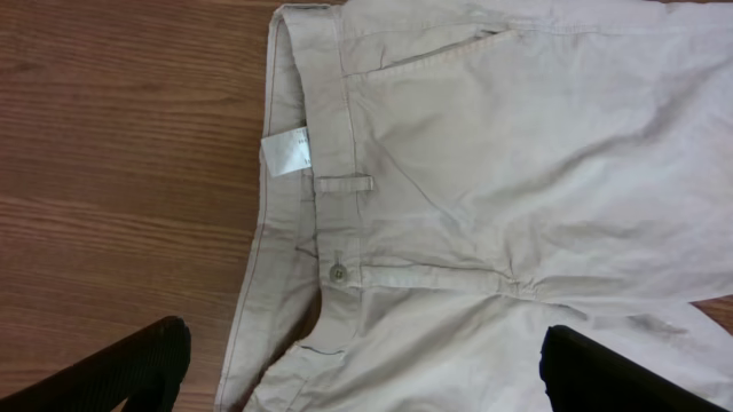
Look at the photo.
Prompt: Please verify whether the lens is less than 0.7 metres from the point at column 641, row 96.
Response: Yes.

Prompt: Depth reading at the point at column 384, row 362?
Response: Somewhere near 0.383 metres.

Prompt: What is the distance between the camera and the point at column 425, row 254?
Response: The depth is 0.370 metres.

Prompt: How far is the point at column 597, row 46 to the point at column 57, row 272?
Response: About 0.562 metres.

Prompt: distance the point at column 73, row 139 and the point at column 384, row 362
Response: Approximately 0.368 metres.

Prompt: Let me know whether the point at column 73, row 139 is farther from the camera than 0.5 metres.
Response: No.

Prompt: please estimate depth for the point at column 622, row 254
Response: Close to 0.378 metres.

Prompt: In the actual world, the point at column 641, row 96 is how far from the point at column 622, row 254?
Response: Estimated: 0.158 metres.

